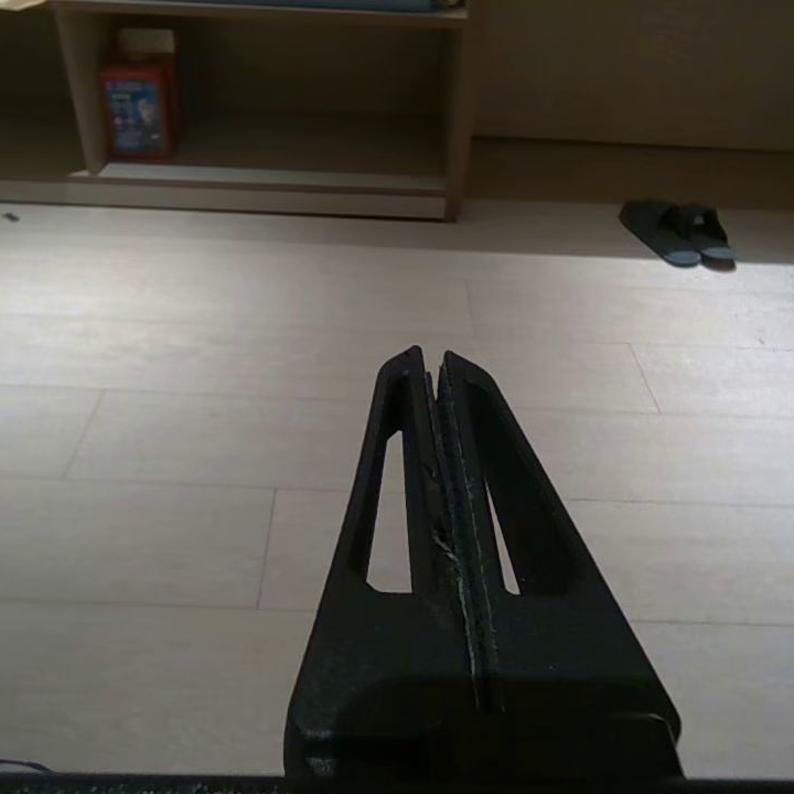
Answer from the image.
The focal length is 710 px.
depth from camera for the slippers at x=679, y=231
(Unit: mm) 1605 mm.
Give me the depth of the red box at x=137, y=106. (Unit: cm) 157.6 cm.
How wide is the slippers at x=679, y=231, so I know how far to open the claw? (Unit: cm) 22.2 cm.
